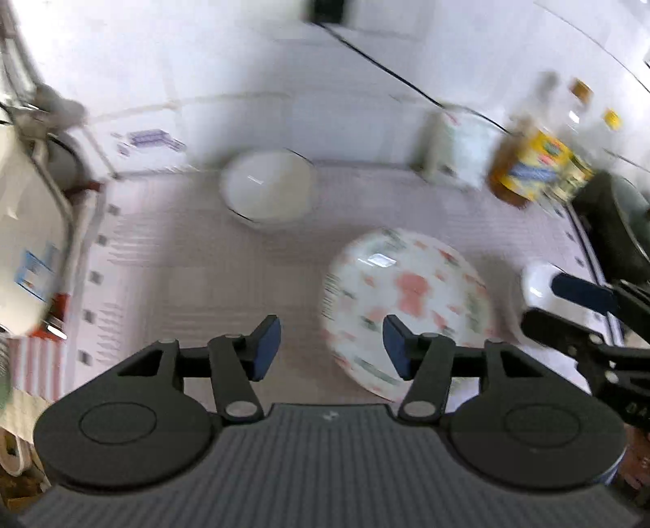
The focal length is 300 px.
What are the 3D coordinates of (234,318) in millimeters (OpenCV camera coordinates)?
(-111, 79, 339)

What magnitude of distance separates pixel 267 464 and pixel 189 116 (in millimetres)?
420

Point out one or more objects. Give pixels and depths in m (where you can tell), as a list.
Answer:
- small white bowl (267, 189): 0.404 m
- dark pot (618, 227)

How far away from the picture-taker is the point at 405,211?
0.439 m

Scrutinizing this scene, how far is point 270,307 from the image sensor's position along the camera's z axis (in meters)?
0.350

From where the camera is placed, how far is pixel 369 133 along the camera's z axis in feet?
1.404

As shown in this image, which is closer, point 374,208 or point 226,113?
point 226,113

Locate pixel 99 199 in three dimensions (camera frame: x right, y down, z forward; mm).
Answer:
(-372, -84, 382)

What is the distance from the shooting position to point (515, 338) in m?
0.360

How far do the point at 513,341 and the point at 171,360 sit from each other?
0.429 m

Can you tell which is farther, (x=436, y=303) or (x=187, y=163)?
(x=187, y=163)

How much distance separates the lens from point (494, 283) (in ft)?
1.308

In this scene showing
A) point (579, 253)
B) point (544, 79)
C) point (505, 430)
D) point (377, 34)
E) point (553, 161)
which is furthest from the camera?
point (579, 253)

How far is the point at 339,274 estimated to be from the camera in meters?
0.334

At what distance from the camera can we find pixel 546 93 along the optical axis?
339mm

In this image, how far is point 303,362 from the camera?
0.325 m

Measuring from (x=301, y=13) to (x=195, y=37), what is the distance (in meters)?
0.122

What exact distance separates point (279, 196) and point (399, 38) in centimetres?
26.0
